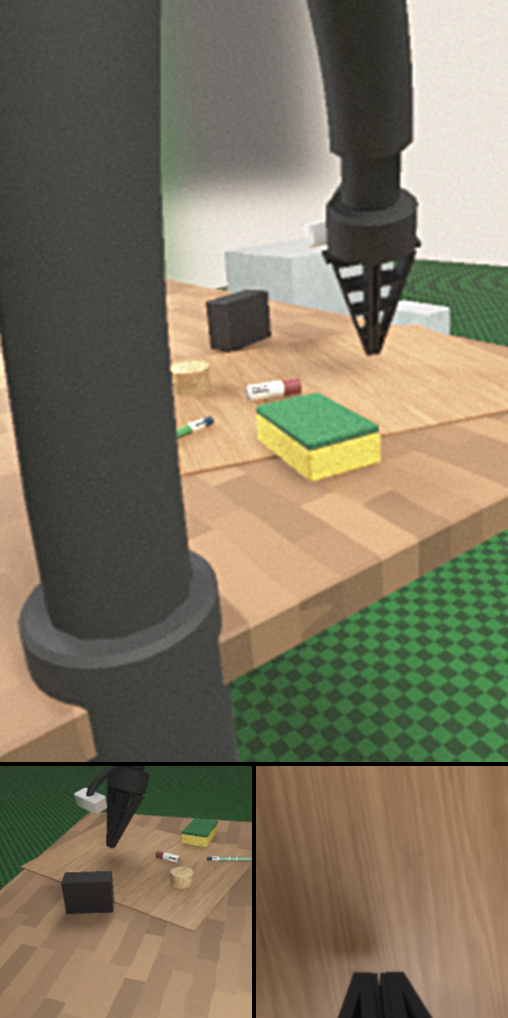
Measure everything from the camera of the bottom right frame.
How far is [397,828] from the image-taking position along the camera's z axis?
12.0 centimetres

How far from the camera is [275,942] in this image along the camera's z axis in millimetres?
121

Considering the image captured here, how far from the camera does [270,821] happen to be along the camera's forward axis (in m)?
0.113

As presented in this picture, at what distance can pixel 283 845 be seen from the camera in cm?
11.5

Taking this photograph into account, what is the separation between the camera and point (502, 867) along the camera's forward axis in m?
0.130
